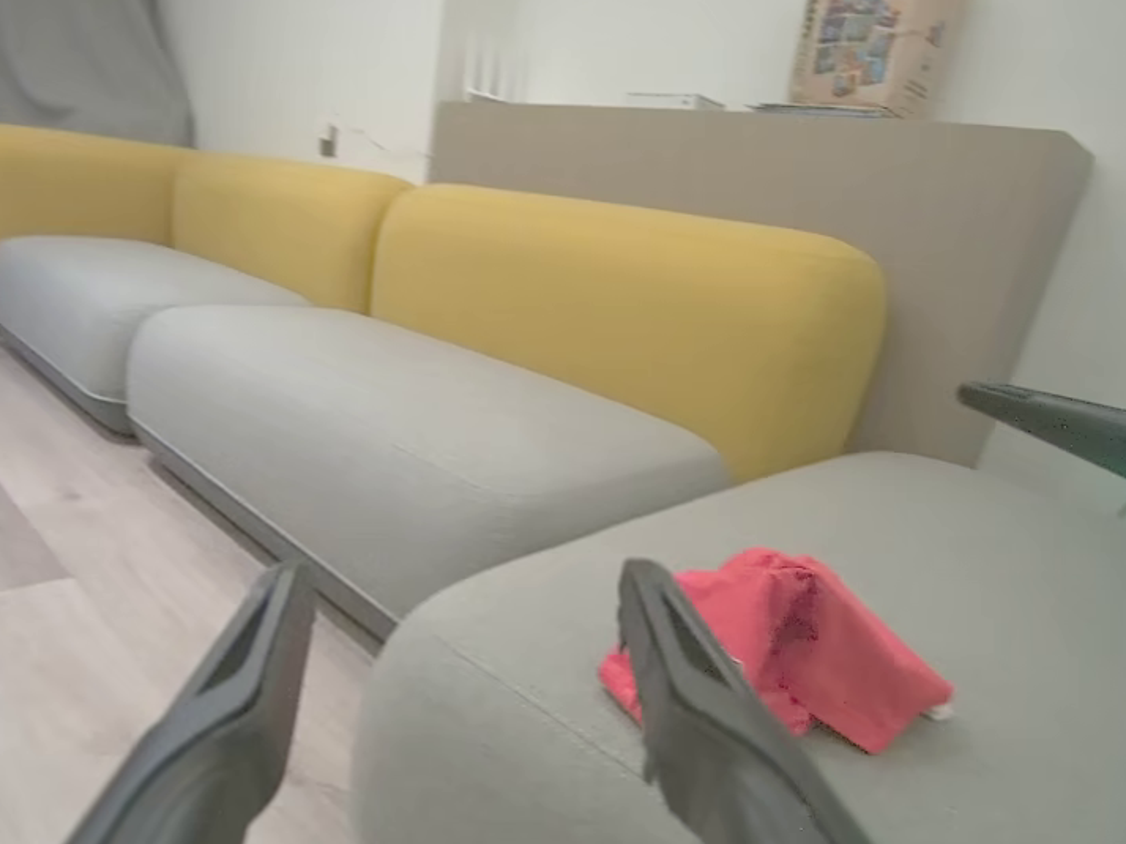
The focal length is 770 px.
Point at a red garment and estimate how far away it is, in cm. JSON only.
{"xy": [838, 675], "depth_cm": 47.2}
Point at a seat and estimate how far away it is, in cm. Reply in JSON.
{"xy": [73, 284], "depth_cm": 178.7}
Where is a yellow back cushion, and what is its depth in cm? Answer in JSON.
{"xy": [704, 316], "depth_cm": 129.9}
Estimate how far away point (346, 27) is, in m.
2.32
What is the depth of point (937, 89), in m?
1.47
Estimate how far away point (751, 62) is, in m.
1.73
